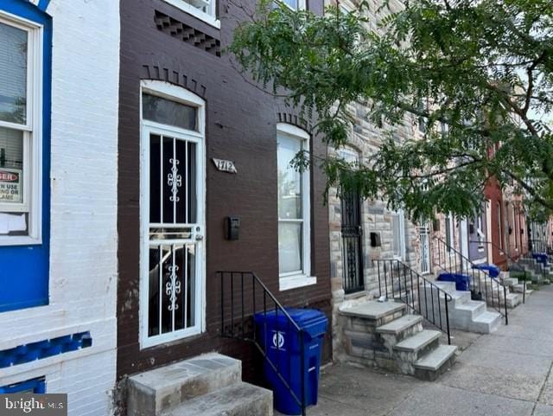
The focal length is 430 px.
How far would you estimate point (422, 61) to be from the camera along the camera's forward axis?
177 inches

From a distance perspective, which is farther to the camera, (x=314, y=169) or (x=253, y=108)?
(x=314, y=169)

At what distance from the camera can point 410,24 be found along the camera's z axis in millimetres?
4062

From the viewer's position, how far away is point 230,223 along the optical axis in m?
4.96

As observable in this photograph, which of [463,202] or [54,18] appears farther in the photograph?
[463,202]

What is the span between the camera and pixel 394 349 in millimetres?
6094

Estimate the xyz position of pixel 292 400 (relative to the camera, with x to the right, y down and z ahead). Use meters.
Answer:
(0.18, 2.11, 4.75)

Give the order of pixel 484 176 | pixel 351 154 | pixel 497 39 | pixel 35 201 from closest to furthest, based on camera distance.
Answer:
pixel 35 201, pixel 497 39, pixel 484 176, pixel 351 154

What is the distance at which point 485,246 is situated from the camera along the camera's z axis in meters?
15.5

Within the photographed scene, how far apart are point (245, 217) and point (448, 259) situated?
8612 millimetres

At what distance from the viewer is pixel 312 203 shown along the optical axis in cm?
654

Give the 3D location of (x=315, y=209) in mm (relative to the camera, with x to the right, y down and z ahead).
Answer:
(597, 26, 6570)

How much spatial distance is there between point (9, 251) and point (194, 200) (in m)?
1.94

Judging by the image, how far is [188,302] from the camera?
15.1ft

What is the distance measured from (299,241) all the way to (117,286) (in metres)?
3.18

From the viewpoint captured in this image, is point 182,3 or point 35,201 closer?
point 35,201

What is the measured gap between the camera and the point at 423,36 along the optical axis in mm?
3973

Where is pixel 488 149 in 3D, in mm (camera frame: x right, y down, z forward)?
(2395, -663, 4883)

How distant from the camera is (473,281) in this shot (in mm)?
11125

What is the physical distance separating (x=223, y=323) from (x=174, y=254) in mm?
993

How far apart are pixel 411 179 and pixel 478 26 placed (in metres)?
1.91

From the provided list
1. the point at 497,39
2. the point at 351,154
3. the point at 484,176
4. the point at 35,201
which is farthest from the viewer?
the point at 351,154

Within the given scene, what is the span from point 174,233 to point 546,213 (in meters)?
5.11
